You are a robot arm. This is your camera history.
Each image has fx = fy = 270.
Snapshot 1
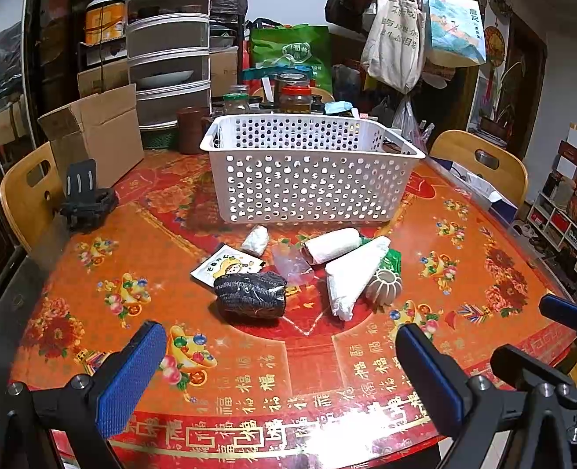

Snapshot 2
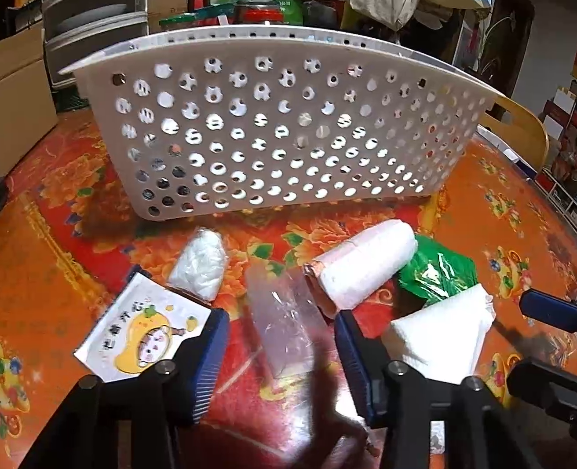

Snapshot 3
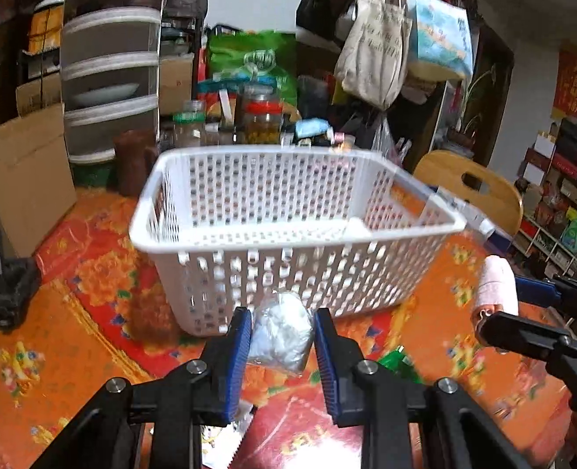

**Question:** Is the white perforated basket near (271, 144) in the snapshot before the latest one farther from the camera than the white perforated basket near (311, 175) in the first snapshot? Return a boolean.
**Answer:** false

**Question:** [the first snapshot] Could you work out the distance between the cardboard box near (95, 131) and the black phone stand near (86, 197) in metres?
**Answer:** 0.167

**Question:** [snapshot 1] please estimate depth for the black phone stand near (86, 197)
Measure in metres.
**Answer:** 0.407

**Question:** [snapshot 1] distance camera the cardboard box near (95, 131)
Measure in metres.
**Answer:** 0.452

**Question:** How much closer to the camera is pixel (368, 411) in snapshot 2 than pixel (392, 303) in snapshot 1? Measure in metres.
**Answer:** 0.256

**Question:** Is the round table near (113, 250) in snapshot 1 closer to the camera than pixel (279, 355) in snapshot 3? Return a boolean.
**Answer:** false

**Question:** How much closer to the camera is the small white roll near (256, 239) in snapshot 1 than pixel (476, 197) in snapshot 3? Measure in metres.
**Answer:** 0.447

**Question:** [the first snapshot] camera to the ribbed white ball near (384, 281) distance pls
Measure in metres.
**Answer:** 0.303

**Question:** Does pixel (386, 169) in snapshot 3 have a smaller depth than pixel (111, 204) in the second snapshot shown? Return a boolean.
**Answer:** false

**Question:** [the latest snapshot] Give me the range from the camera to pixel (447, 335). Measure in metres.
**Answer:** 0.307

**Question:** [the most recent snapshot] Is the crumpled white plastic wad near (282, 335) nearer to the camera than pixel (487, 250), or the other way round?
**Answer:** crumpled white plastic wad near (282, 335)

